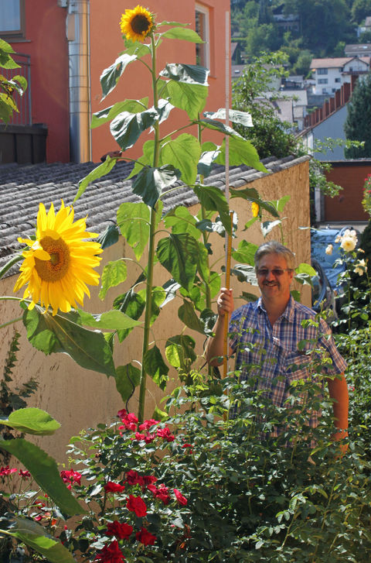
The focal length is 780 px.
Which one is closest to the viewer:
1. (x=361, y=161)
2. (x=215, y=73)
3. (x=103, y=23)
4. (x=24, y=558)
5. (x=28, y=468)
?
(x=28, y=468)

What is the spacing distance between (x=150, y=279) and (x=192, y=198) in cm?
214

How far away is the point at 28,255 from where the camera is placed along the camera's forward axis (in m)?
1.53

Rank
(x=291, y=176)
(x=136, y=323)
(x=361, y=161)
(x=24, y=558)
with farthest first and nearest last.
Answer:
(x=361, y=161) → (x=291, y=176) → (x=24, y=558) → (x=136, y=323)

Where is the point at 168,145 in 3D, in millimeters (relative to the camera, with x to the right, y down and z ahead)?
(-73, -597, 3426)

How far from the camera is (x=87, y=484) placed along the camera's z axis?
404 centimetres

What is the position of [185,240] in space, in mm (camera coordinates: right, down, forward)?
(-2, -179, 3412)

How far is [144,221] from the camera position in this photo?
11.4 ft

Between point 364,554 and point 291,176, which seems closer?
point 364,554

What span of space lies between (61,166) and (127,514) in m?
6.73

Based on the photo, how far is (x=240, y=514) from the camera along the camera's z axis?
8.21 feet

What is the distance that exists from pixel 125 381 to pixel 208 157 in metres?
1.20

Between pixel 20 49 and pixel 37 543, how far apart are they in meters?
9.68

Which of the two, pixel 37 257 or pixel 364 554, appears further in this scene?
pixel 364 554

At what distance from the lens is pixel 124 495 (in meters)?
2.34

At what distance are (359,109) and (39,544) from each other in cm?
5418

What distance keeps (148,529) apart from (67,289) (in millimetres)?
963

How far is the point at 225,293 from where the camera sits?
11.2 ft

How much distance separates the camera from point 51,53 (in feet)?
33.0

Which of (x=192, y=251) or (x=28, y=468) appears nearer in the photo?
(x=28, y=468)

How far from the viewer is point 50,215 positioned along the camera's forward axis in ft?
5.22

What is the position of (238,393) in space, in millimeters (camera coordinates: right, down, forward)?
(179, 379, 2641)

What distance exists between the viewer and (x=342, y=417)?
3.31 m
